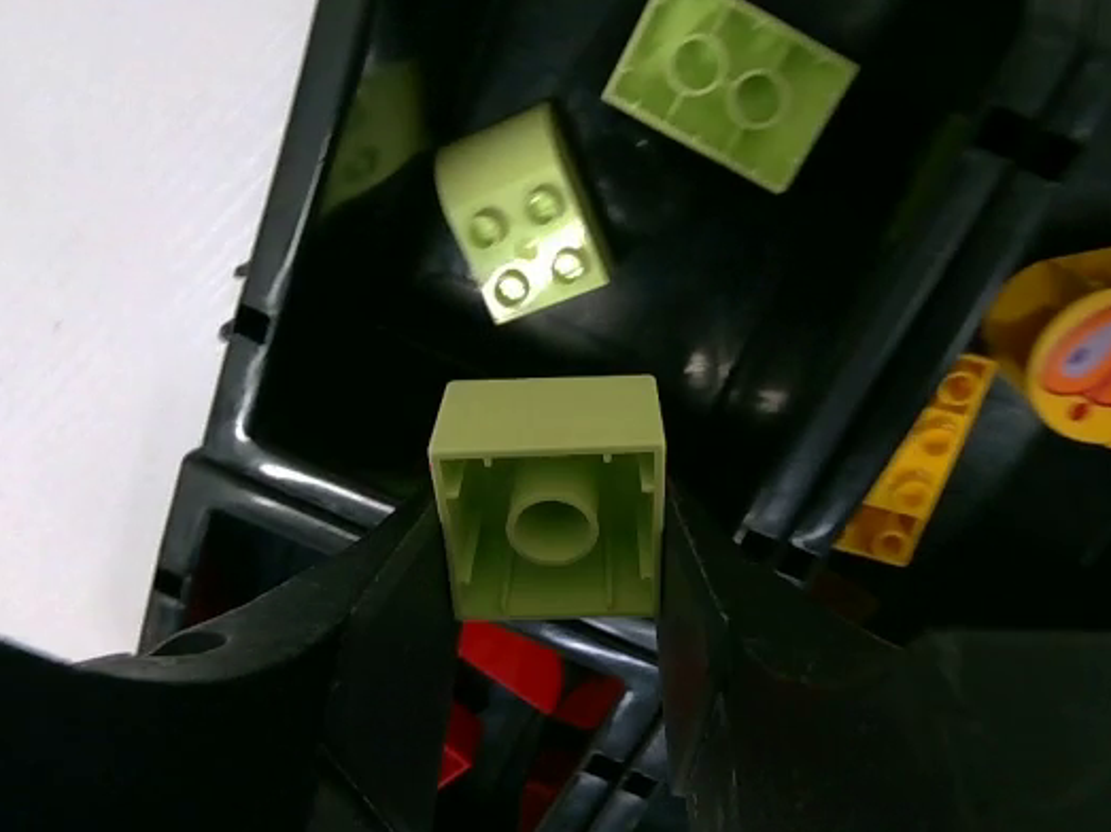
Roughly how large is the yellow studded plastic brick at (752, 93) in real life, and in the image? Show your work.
Real size ≈ 4.7 cm
Edge pixels: (636, 29), (820, 131)
Size in pixels = √((820 − 636)² + (131 − 29)²) = 210 px
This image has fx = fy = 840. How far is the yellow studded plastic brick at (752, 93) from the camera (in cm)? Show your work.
Depth = focal length × real size ÷ size in pixels = 840 × 4.7 ÷ 210 = 18.8 cm
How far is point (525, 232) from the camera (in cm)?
20.9
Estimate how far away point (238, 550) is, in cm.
20.8
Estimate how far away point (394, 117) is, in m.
0.178
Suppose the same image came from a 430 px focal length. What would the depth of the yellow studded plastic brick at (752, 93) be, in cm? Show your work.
Depth = focal length × real size ÷ size in pixels = 430 × 4.7 ÷ 210 = 9.6 cm
